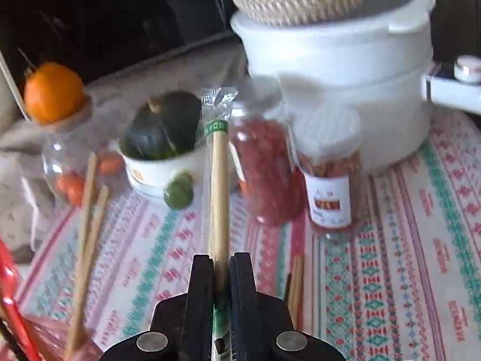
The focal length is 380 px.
Prompt: Measured horizontally, which side edge of the photo is a longer distance from the dark green squash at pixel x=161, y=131: right or left?
1) right
2) left
Response: 1

Prompt: Which direction of camera yaw, left or right, would take the dark green squash farther from the middle of the image?
1) left
2) right
Response: 2

